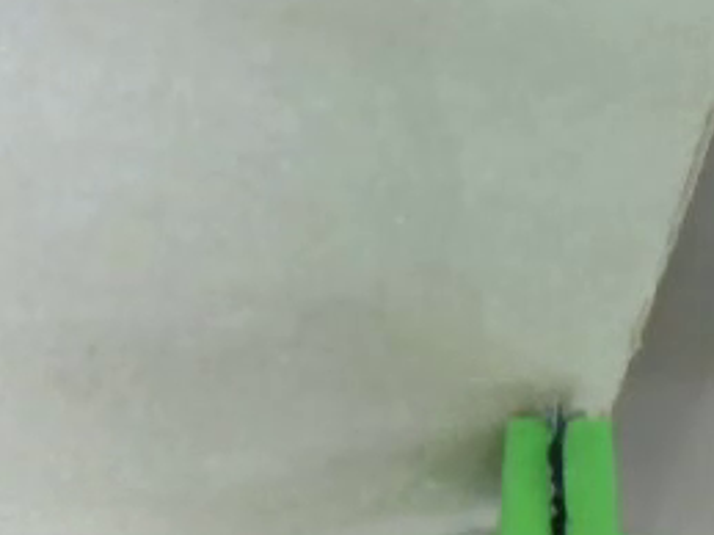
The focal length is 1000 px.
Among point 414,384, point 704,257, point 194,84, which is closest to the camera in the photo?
point 194,84

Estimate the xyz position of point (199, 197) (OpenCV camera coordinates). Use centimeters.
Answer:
(-1.9, -0.8, 11.7)

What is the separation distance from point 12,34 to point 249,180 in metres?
0.033

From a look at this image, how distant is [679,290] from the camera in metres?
0.191

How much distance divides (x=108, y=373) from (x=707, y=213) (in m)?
0.119

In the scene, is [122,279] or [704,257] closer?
[122,279]

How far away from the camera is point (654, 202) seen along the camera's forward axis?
12.1 cm

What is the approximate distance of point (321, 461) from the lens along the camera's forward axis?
0.136m

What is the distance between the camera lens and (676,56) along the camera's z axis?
4.41 inches

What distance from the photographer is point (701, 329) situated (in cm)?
19.3

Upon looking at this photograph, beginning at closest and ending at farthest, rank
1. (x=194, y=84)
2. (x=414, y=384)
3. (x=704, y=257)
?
(x=194, y=84) < (x=414, y=384) < (x=704, y=257)

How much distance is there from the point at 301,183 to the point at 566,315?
0.130 feet

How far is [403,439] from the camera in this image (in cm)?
13.5

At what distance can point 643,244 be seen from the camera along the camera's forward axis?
124 mm

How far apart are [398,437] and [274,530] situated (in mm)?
24

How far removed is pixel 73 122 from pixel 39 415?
0.040 m

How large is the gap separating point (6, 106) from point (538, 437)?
0.262ft

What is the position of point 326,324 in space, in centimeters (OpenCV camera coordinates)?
(-0.4, 0.7, 12.6)

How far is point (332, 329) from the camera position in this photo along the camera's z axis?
0.127 m

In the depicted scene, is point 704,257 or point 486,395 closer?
point 486,395

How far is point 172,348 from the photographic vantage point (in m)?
0.125

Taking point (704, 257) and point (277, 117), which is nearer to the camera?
point (277, 117)

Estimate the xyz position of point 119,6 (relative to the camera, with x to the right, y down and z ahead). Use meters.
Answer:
(-0.027, -0.028, 0.105)
